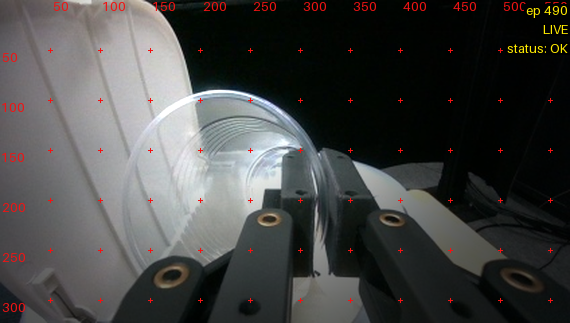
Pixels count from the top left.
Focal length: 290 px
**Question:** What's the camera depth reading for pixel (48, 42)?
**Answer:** Somewhere near 12.1 centimetres.

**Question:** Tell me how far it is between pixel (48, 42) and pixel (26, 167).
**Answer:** My estimate is 5.4 centimetres.

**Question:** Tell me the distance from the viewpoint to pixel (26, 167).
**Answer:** 10.8 centimetres.

